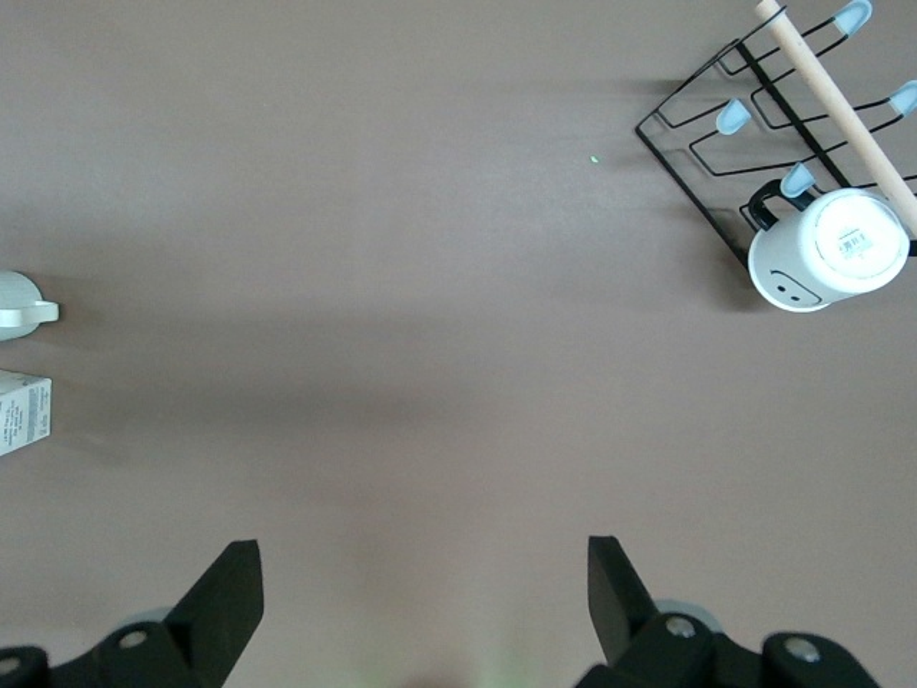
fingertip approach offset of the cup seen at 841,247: 28.8 centimetres
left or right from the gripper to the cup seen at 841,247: right
